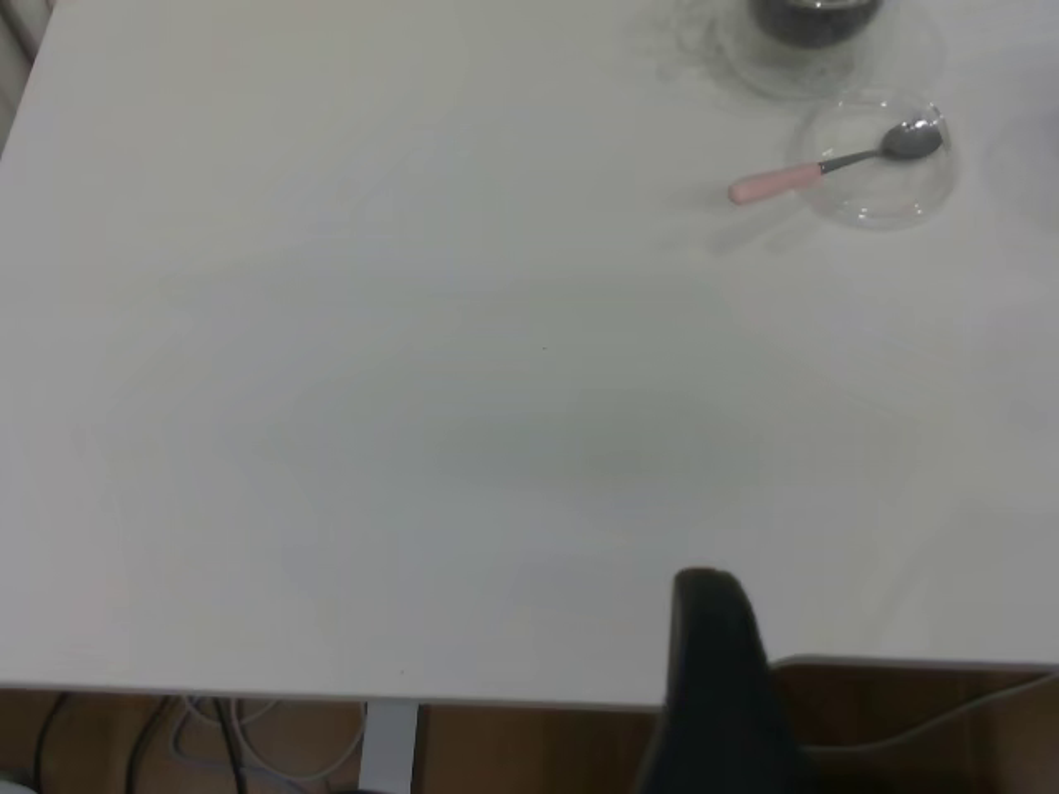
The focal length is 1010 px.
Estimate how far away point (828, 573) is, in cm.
47.7
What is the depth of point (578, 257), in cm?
55.4
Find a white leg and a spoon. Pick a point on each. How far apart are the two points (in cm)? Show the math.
White leg: pixel (388, 756), depth: about 133.2 cm
Spoon: pixel (910, 141), depth: about 56.8 cm
Difference across the image: about 72.8 cm
Depth difference = 133.2 - 56.8 = 76.4 cm
Straight-line distance = sqrt(difference across the image^2 + depth difference^2) = sqrt(72.8^2 + 76.4^2) = 105.5 cm
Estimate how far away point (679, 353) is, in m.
0.527
